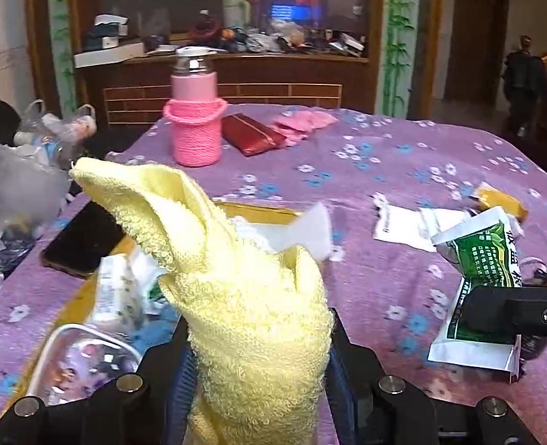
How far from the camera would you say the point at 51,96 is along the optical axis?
1387 millimetres

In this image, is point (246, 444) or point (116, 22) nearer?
point (246, 444)

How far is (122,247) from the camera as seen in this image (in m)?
0.323

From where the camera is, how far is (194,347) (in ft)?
0.298

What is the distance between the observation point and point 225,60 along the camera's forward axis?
1215 mm

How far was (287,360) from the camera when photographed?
0.084 meters

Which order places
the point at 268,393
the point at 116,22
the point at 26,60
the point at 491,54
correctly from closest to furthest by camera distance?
the point at 268,393 → the point at 116,22 → the point at 26,60 → the point at 491,54

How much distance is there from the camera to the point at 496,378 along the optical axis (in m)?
0.234

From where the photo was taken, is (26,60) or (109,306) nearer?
(109,306)

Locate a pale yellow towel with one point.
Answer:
(247, 298)

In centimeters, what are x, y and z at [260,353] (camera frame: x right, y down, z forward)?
(-0.3, 3.3, 8.3)

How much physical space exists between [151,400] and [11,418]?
0.035m

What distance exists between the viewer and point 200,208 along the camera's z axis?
101mm

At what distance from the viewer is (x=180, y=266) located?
9.5cm

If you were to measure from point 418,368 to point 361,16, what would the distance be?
141.3cm

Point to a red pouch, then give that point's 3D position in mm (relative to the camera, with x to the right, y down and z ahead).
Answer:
(252, 134), at (-37, -159, 621)

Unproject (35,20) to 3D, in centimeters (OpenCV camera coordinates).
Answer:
(-106.6, -92.4, 113.0)

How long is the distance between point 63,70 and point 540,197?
184.8cm

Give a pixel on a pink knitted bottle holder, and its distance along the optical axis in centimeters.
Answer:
[194,126], 50.8 centimeters

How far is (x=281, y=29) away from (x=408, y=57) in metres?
0.583
